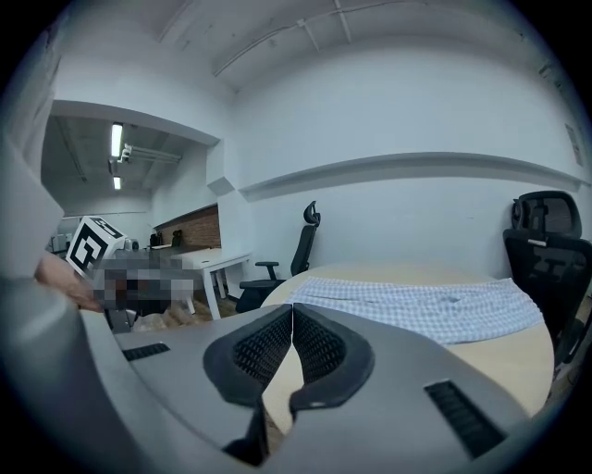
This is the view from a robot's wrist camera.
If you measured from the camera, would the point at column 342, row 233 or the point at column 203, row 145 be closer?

The point at column 342, row 233.

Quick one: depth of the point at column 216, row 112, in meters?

Approximately 1.34 meters.

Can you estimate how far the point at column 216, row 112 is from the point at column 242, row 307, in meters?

Approximately 2.24 meters.

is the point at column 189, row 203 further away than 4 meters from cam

No.

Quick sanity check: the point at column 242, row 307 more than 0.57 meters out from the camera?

Yes.

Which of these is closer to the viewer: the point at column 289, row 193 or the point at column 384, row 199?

The point at column 384, row 199.

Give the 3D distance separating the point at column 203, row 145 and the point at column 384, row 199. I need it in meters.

Approximately 2.92 meters.

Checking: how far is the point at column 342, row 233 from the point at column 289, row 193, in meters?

Approximately 0.68 meters.

